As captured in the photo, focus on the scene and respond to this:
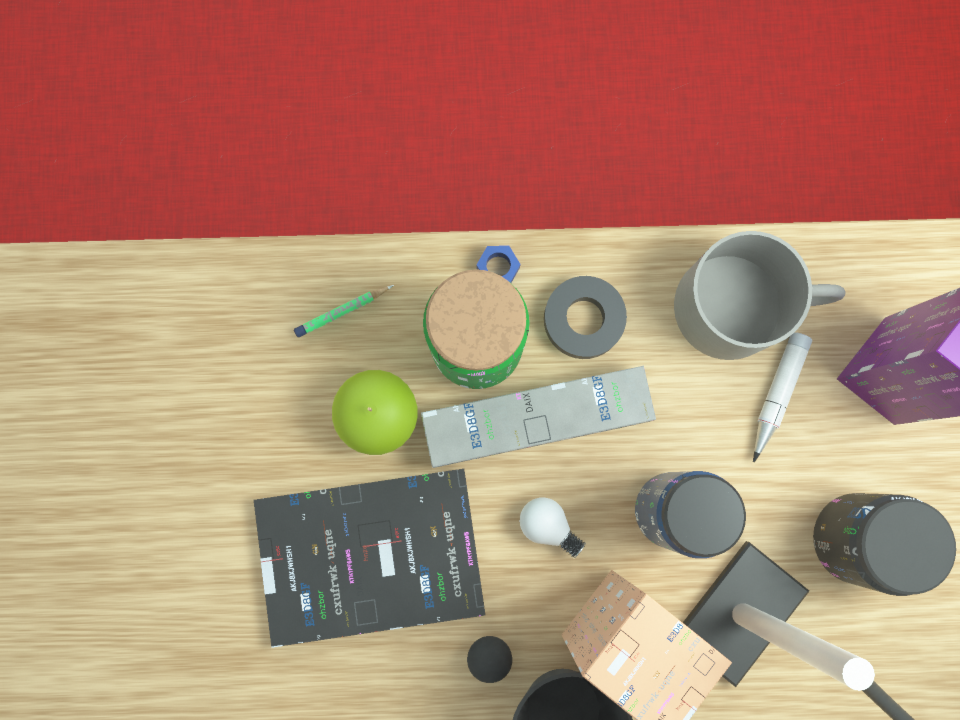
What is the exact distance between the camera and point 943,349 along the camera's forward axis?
68.1 cm

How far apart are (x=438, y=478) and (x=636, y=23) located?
1.09 meters

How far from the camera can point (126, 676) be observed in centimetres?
84.7

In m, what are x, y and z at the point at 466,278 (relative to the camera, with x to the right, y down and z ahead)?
(-0.010, -0.059, 0.743)

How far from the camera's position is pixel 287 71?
1.68 metres

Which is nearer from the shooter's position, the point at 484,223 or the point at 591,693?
the point at 591,693

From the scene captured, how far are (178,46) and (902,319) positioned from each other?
1287 mm

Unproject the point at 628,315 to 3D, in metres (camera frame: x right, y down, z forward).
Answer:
(0.126, -0.038, 0.881)

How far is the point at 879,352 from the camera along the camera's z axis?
810 mm

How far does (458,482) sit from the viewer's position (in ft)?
2.80

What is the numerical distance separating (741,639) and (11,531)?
607 millimetres

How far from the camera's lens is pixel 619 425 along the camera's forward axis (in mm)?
834

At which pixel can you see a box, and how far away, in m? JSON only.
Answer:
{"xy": [642, 653], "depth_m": 0.671}

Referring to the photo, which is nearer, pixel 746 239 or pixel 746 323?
pixel 746 239

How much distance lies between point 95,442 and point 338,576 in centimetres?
23.5

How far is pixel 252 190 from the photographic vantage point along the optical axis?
1.66m

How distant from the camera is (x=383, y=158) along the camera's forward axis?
1.66m

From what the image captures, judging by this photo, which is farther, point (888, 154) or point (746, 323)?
point (888, 154)
